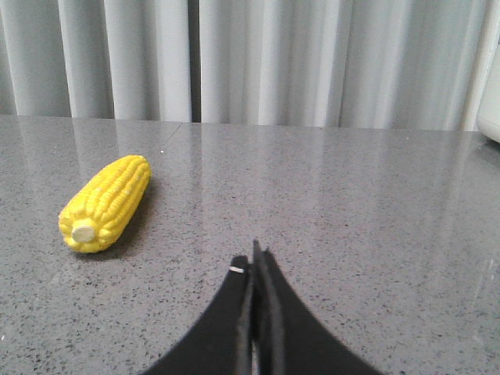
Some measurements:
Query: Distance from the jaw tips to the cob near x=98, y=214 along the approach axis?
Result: approx. 16.6 centimetres
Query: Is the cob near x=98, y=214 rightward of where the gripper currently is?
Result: no
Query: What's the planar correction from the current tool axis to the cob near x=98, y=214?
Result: 11.7 centimetres left / 5.7 centimetres down
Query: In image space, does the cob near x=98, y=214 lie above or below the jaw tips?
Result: above
